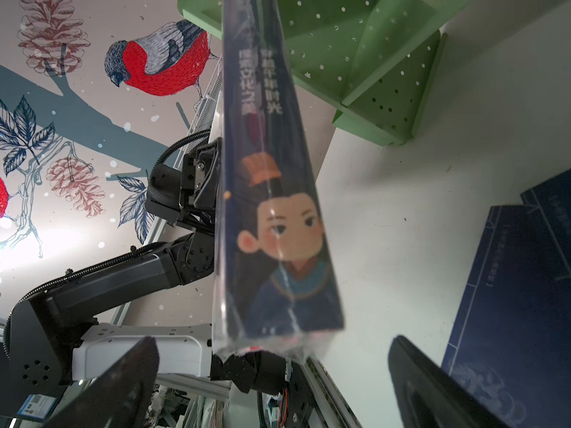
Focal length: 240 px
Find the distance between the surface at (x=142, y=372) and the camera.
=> About 8.2 centimeters.
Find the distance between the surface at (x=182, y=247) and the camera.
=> About 33.9 centimeters.
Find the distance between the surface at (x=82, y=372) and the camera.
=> About 32.4 centimeters.
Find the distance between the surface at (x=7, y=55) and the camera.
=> About 57.0 centimeters.
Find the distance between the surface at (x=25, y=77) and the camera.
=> About 58.1 centimeters.
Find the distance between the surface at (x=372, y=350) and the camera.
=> About 29.2 centimeters.
